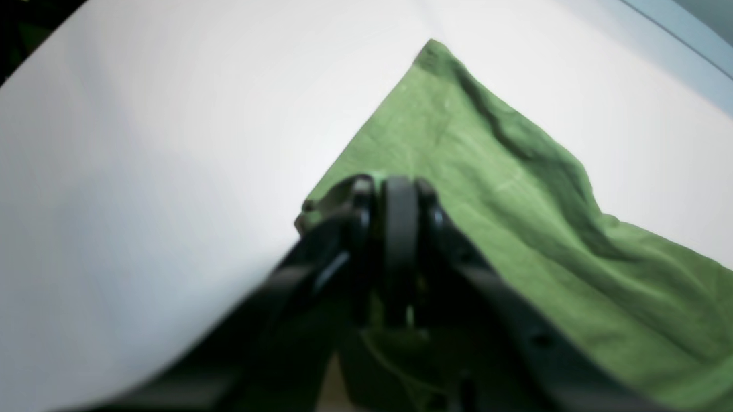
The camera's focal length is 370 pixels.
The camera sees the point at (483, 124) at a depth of 12.8 inches.
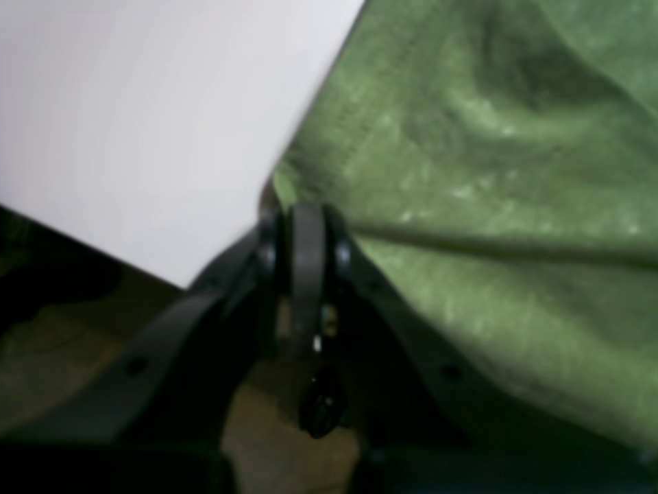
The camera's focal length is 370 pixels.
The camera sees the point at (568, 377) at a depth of 5.1 inches.
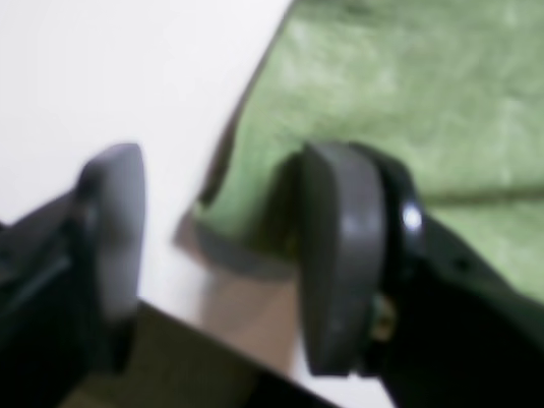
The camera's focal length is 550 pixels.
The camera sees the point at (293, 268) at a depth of 4.9 inches.
